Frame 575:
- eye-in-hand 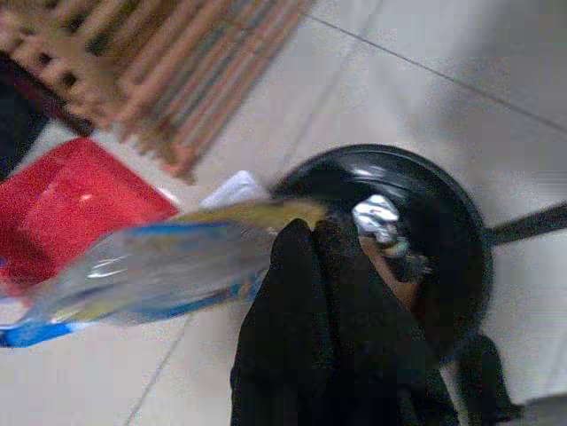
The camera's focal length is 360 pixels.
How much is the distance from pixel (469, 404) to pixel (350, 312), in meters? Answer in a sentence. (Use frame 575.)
Pixel (350, 312) lies at a distance from pixel (469, 404) of about 0.614 metres.
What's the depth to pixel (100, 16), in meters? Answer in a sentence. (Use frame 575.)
Pixel (100, 16) is at a depth of 0.391 metres.
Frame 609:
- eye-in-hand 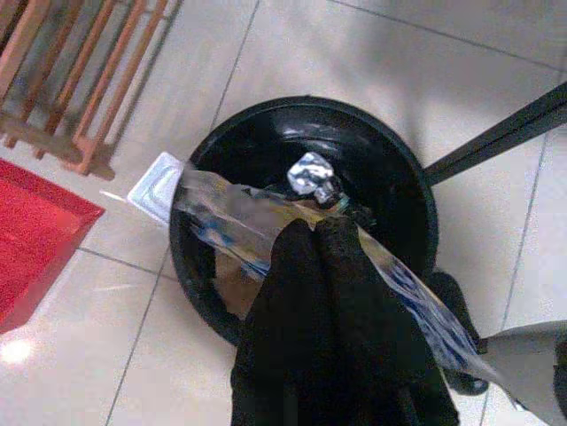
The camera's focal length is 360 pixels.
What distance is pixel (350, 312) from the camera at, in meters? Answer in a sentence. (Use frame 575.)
The camera sees pixel (350, 312) at a depth of 0.062 metres.
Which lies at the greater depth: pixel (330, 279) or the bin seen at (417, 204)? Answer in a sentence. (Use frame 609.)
Looking at pixel (330, 279) and the bin seen at (417, 204), the one further back is the bin seen at (417, 204).
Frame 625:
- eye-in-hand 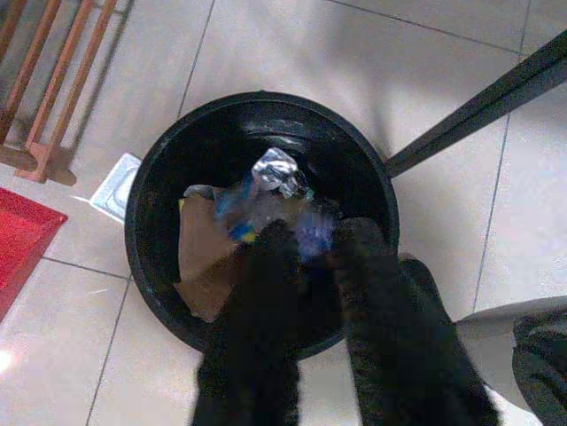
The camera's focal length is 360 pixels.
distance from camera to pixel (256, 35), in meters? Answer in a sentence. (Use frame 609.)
Pixel (256, 35) lies at roughly 0.619 metres from the camera.
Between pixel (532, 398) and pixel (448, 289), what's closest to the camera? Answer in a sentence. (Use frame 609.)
Looking at pixel (532, 398) and pixel (448, 289), what sits nearer the lens is pixel (532, 398).
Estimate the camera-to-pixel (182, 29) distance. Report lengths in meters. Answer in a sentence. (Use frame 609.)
Along the camera's viewing axis, pixel (182, 29) is 0.613 metres out.
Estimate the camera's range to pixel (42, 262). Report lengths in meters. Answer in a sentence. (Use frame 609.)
Pixel (42, 262) lies at roughly 0.552 metres from the camera.
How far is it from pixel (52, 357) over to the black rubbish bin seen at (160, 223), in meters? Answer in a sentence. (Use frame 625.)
Measured point to point, pixel (52, 357) and the black rubbish bin seen at (160, 223) are 0.330 metres apart.
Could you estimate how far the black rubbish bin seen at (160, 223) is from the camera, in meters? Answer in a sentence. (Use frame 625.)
The camera sees the black rubbish bin seen at (160, 223) at a depth of 0.392 metres.
